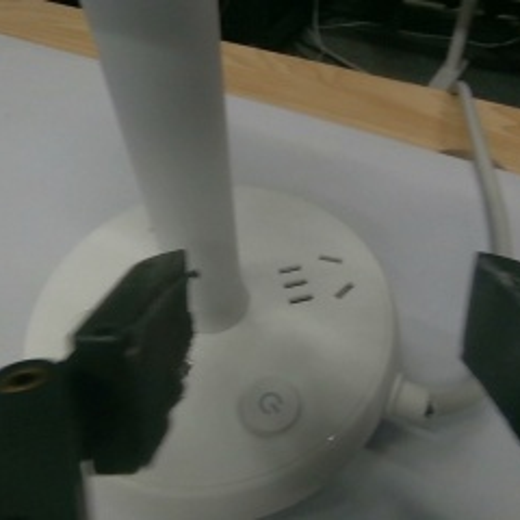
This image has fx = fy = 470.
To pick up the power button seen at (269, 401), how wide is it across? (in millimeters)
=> 16 mm.
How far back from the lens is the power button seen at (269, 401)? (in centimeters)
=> 12.7 cm.
